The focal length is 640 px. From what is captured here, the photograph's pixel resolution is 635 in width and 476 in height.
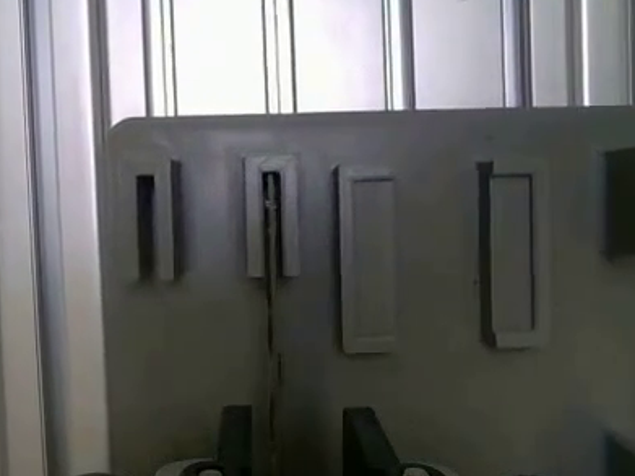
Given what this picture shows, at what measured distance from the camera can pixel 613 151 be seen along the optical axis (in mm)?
212

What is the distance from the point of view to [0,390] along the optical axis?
0.667 feet

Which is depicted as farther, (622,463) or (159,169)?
(622,463)

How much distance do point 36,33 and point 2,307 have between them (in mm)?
92

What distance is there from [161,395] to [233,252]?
0.171 feet

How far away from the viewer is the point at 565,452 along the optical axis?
8.60 inches

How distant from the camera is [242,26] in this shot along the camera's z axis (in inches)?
8.23

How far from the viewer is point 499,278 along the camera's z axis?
20.7 centimetres

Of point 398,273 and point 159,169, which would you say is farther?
point 398,273

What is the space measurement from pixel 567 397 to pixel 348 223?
94mm

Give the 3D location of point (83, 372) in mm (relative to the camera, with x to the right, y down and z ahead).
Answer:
(-78, 45, 206)

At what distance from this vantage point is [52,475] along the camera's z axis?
208 millimetres

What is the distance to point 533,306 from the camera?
0.207 metres

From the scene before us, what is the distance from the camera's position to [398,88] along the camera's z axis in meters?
0.216

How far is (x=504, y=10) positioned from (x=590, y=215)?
0.242 ft

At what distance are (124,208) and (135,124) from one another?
0.115 feet

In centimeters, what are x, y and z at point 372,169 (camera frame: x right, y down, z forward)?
(1.7, -2.1, 19.9)

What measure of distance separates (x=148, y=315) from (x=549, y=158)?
13.9cm

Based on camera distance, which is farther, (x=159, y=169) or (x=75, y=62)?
(x=75, y=62)

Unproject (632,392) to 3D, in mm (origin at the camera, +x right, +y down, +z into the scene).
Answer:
(103, 51, 221)

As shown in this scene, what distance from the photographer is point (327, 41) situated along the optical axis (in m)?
0.212
